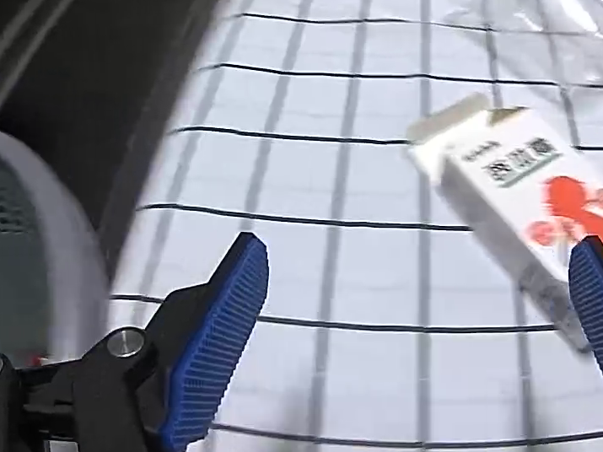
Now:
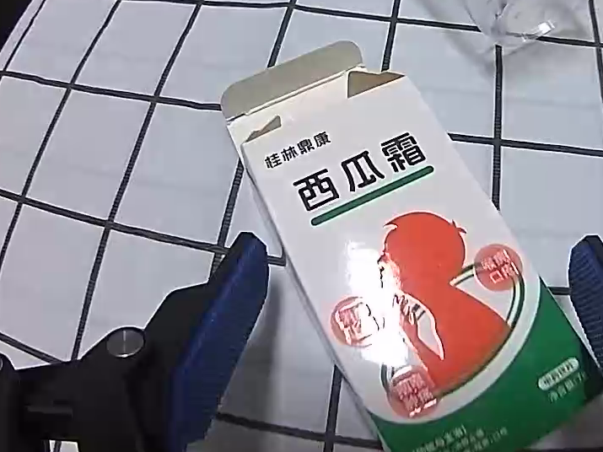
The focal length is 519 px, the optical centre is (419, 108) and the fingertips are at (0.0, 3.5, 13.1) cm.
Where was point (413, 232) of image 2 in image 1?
[558, 186]
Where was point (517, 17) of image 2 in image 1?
[572, 73]
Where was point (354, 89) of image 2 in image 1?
[493, 119]
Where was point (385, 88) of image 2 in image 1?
[517, 115]
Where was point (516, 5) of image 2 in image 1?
[570, 66]
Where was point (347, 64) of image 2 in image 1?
[482, 106]
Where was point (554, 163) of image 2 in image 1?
out of view
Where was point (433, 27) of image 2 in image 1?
[521, 84]
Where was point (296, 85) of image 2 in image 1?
[454, 121]
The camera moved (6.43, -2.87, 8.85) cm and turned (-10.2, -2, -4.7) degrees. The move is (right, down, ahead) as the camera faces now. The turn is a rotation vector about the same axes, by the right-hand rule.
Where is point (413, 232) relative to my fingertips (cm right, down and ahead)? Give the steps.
In image 1: (558, 186)
Lens distortion: small
Without the rotation = (558, 186) rotated by (10.2, 2, 4.7) degrees = (573, 105)
Parallax in x = 573 - 413 = 160 px
Pixels from centre = 573 - 419 = 154 px
Depth = (focal length * move right - pixels from centre * move ahead) / parallax = (519 * 6.43 - 154 * 8.85) / 160 = (3337.17 - 1362.9) / 160 = 1974.27 / 160 = 12.3 cm
Right of the camera = (x - centre x) * depth / focal length = (413 - 419) * 12.3 / 519 = -0.1 cm
Down from the camera = (y - centre y) * depth / focal length = (232 - 108) * 12.3 / 519 = 2.9 cm
Offset = (right, down, depth) - fingertips = (-0.1, 2.9, 12.3) - (0.0, 3.5, 13.1) = (-0.1, -0.6, -0.8) cm
Would the fingertips close on that exact spot? yes
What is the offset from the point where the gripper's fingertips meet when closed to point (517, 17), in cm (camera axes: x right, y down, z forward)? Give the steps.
In image 1: (572, 73)
Lens distortion: too large to triangulate
Estimated depth ~ 17.0 cm
Right of the camera = (x - centre x) * depth / focal length = (517 - 419) * 17.0 / 519 = 3.2 cm
Down from the camera = (y - centre y) * depth / focal length = (17 - 108) * 17.0 / 519 = -3.0 cm
Offset = (right, down, depth) - fingertips = (3.2, -3.0, 17.0) - (0.0, 3.5, 13.1) = (3.2, -6.5, 3.9) cm
Would the fingertips close on that exact spot? no
